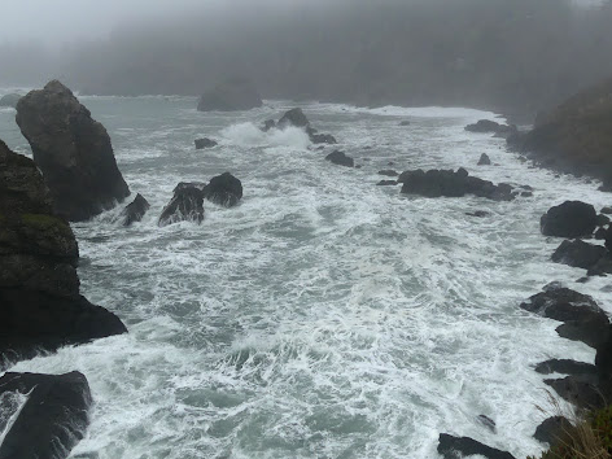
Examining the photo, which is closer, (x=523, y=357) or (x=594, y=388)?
(x=594, y=388)

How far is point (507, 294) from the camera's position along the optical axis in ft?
68.2

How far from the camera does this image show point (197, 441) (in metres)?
13.0

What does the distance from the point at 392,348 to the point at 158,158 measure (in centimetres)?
3792

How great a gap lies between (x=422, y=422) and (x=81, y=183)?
23.7m

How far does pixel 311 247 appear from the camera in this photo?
84.7 ft

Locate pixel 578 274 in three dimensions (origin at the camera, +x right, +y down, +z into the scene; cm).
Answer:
(1141, 185, 2267)

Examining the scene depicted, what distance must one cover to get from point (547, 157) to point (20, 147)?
161 feet

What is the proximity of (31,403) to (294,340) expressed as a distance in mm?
7532

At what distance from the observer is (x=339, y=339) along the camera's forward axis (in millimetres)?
17310

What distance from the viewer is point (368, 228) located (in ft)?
91.9

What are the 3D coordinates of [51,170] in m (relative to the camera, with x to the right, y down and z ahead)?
(-13.96, -3.24, 28.90)

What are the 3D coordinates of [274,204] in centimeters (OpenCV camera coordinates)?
(-201, -161, 3356)

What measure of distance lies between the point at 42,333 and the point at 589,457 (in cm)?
1538

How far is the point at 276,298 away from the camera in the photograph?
2032 cm

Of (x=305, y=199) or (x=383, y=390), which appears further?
(x=305, y=199)

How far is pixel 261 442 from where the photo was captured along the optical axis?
12.9m

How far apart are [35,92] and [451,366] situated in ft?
85.8

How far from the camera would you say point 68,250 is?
1738 cm

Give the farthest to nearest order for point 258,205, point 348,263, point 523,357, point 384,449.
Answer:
point 258,205
point 348,263
point 523,357
point 384,449

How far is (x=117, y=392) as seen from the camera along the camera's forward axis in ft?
48.2

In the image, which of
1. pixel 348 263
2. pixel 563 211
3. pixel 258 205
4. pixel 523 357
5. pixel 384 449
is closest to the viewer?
pixel 384 449

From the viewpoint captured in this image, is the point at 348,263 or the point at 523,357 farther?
the point at 348,263
